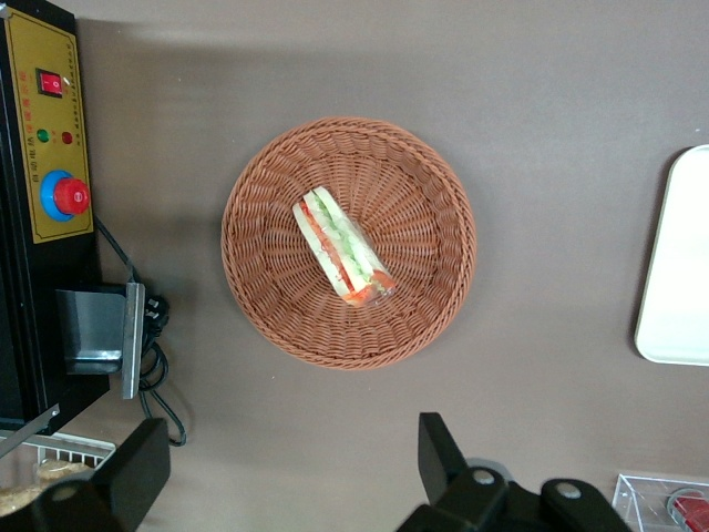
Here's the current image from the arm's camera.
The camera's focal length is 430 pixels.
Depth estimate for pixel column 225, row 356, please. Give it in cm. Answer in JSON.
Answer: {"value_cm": 59.5}
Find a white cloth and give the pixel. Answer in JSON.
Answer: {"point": null}
